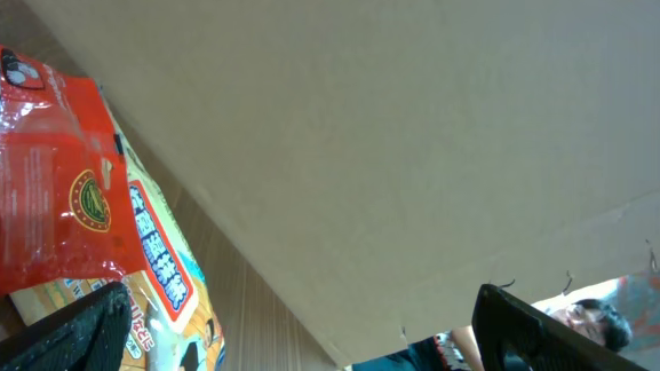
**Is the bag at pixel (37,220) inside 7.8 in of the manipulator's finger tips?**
yes

